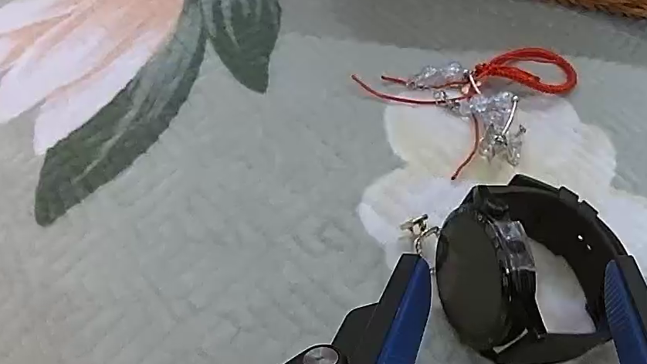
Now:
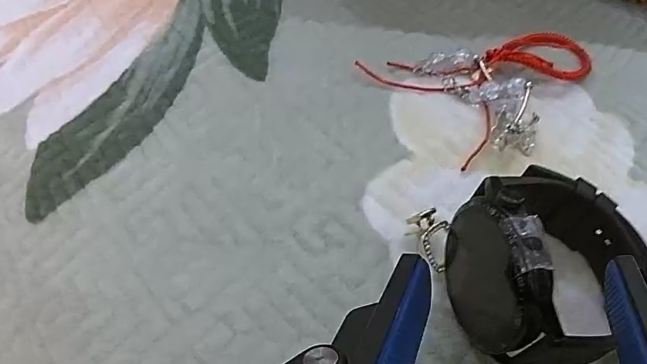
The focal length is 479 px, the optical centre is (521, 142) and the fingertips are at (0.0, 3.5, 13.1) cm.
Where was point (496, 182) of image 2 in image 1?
[483, 191]
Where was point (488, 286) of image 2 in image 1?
[478, 287]
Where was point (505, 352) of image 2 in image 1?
[491, 347]
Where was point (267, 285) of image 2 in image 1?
[269, 285]
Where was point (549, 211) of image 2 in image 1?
[534, 218]
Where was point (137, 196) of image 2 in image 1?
[145, 201]
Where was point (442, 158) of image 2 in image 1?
[434, 167]
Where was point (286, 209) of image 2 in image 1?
[287, 213]
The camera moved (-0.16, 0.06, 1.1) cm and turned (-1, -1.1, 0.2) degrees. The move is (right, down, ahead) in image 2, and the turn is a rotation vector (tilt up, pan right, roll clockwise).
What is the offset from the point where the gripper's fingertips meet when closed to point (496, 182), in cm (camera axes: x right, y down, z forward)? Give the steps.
In image 1: (483, 191)
Lens distortion: small
Without the rotation = (483, 191) rotated by (1, 1.1, -0.2) degrees = (492, 183)
Shift in x = 492 - 496 = -4 px, too small to triangulate
Depth by eye: about 13.9 cm
Right of the camera = (x - centre x) * depth / focal length = (496 - 521) * 13.9 / 479 = -0.7 cm
Down from the camera = (y - centre y) * depth / focal length = (182 - 142) * 13.9 / 479 = 1.2 cm
From the fingertips = (right, down, depth) - fingertips = (-0.7, 1.2, 13.9) - (0.0, 3.5, 13.1) = (-0.7, -2.3, 0.8) cm
Between the fingers? no
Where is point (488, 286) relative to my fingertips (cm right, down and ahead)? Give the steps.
In image 1: (478, 287)
Lens distortion: small
Without the rotation = (478, 287) rotated by (1, 1.1, -0.2) degrees = (488, 278)
Shift in y = 278 - 286 = -8 px, too small to triangulate
Depth by eye: about 12.4 cm
Right of the camera: about -0.9 cm
Down from the camera: about 3.9 cm
From the fingertips = (right, down, depth) - fingertips = (-0.9, 3.9, 12.4) - (0.0, 3.5, 13.1) = (-0.9, 0.4, -0.7) cm
Between the fingers? yes
